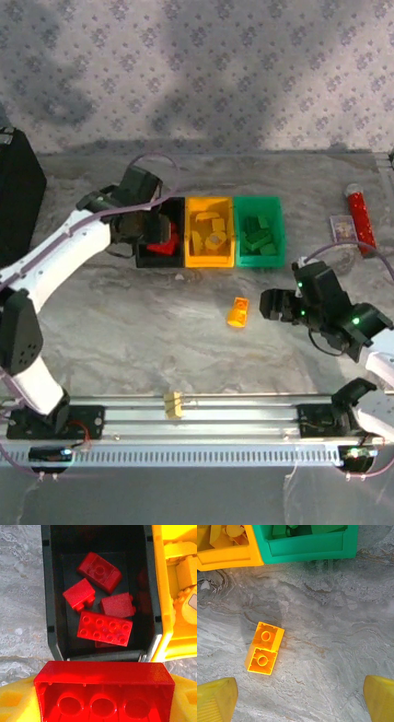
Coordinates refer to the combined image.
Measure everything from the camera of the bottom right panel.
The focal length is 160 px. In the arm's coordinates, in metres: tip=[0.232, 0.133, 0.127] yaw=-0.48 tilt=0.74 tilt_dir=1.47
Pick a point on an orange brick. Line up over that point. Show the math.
Orange brick: at (264, 648)
Spot straight below the gripper: (329, 672)
Gap right in the picture ~ -0.077 m
Gap up in the picture ~ 0.030 m
Picture right, in the arm's axes = (cos(yaw), sin(yaw)) = (cos(-0.48), sin(-0.48)) = (0.887, -0.462)
Picture up, in the arm's axes = (-sin(yaw), cos(yaw)) = (0.462, 0.887)
Move = gap right * picture right + gap up * picture up = -0.077 * (0.887, -0.462) + 0.030 * (0.462, 0.887) = (-0.054, 0.062) m
Goal = tip + move = (0.232, 0.133) + (-0.054, 0.062) = (0.178, 0.195) m
Distance to move = sqrt((-0.054)**2 + 0.062**2) = 0.082 m
Lined up already (within 0.02 m)? 0.082 >= 0.02, so no
